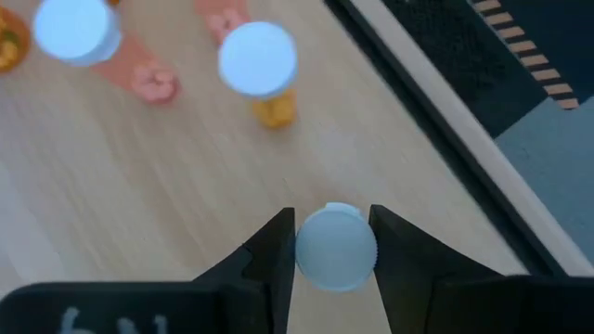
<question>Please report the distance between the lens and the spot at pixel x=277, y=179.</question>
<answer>0.161 m</answer>
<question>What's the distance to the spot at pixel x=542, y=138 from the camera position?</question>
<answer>0.722 m</answer>
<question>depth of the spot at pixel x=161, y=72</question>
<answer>0.163 m</answer>
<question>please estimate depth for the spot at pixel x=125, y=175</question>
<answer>0.165 m</answer>
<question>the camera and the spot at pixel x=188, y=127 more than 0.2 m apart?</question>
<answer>no</answer>
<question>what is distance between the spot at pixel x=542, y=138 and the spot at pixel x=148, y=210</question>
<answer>0.874 m</answer>
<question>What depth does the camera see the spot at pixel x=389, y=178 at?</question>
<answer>0.158 m</answer>
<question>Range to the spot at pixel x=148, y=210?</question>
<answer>0.162 m</answer>
